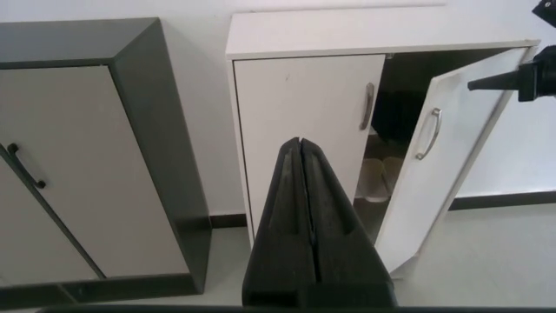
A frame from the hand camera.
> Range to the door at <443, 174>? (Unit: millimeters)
613
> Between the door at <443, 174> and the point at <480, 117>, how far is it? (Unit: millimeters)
135
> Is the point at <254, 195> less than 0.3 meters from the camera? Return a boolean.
False
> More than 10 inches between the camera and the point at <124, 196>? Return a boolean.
True
